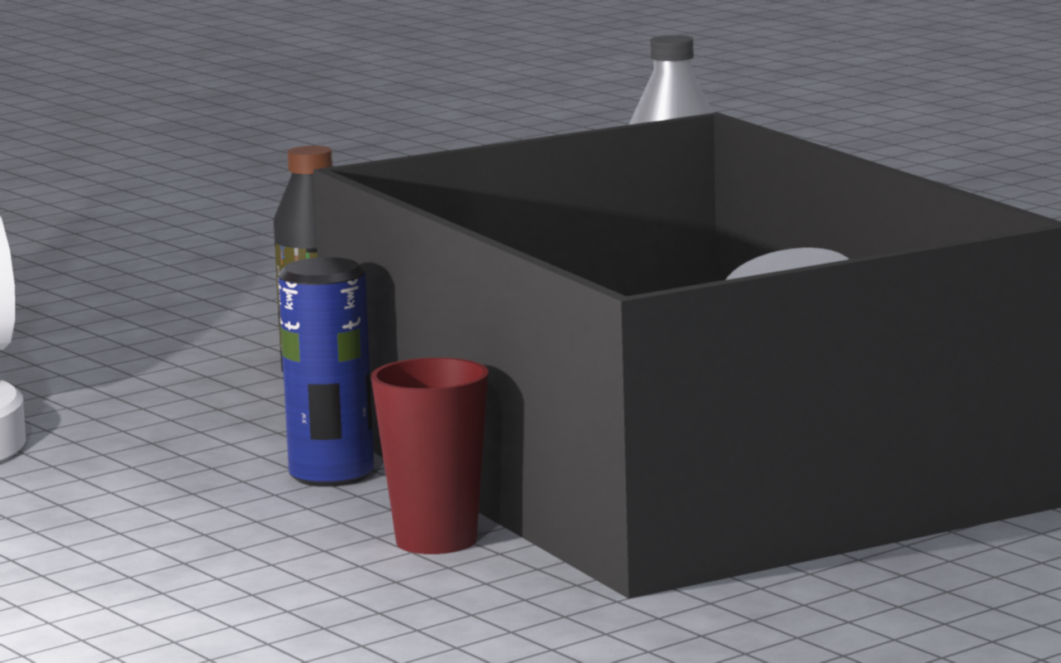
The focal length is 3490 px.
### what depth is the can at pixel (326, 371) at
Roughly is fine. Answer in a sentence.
From the look of it, the can at pixel (326, 371) is 2.1 m from the camera.

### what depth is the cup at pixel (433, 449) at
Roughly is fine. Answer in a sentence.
From the look of it, the cup at pixel (433, 449) is 2.0 m from the camera.

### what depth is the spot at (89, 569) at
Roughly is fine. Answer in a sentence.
From the look of it, the spot at (89, 569) is 2.0 m from the camera.

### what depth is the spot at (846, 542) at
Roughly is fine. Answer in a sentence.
From the look of it, the spot at (846, 542) is 2.0 m from the camera.

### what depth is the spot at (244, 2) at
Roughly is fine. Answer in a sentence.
From the look of it, the spot at (244, 2) is 3.8 m from the camera.

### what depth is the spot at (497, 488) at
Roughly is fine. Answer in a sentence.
From the look of it, the spot at (497, 488) is 2.1 m from the camera.

